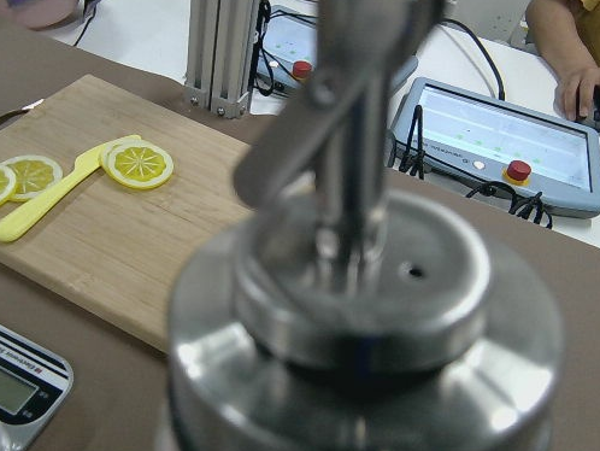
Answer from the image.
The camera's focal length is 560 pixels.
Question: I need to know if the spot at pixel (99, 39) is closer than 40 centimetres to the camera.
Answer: No.

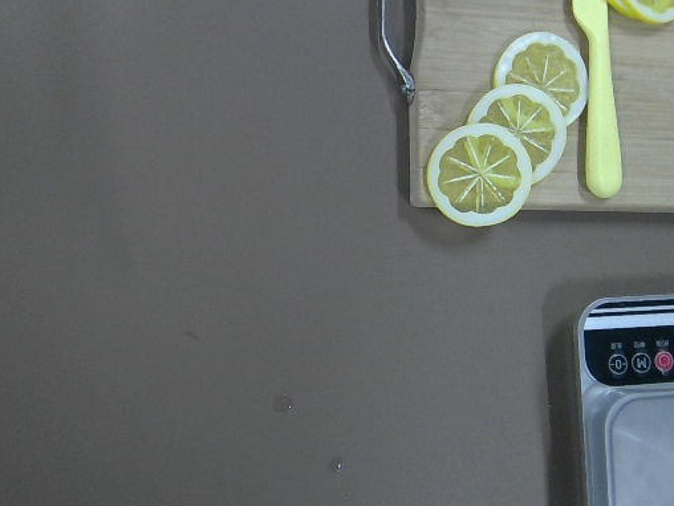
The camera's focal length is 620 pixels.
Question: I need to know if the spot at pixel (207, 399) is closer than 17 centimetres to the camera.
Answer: No.

